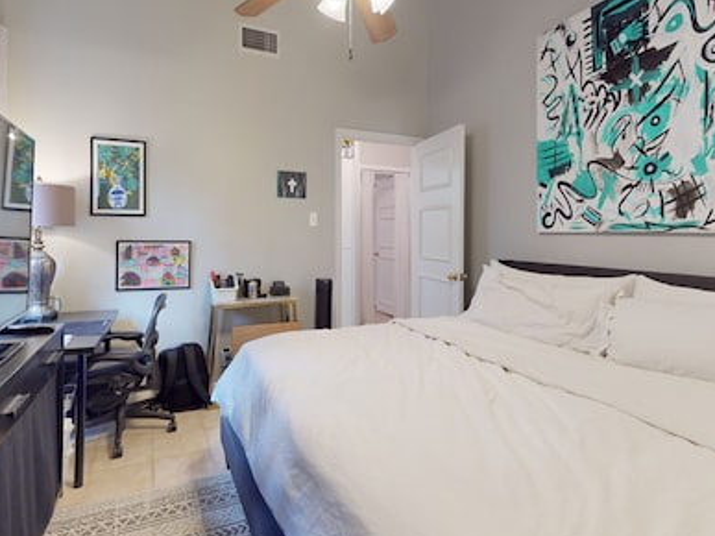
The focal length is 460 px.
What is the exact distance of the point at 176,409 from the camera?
10.2 ft

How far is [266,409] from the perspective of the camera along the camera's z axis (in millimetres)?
1479

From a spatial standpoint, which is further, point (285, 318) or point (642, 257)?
point (285, 318)

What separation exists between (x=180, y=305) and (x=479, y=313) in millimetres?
2173

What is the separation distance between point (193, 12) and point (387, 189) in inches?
130

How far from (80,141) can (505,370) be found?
308 centimetres

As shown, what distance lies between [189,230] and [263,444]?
2.39 meters

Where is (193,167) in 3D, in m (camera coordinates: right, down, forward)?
(-1.25, -0.75, 3.42)

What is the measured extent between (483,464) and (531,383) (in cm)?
71

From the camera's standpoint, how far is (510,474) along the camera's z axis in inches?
37.3

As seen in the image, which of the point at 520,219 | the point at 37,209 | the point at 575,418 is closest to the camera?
the point at 575,418

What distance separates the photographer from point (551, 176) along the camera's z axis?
2929 mm

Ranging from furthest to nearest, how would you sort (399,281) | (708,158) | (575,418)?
1. (399,281)
2. (708,158)
3. (575,418)

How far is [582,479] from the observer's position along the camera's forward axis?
0.94 m

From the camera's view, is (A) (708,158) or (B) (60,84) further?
(B) (60,84)

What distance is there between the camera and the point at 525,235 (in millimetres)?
3191

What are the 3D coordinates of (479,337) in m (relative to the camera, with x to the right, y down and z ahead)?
(0.57, 0.33, 2.18)

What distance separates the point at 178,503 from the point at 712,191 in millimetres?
2764

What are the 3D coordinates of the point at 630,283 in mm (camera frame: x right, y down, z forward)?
(1299, 81, 2236)

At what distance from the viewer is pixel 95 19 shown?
10.3ft

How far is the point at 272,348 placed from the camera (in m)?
1.97

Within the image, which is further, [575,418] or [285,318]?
[285,318]

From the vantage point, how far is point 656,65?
234 cm
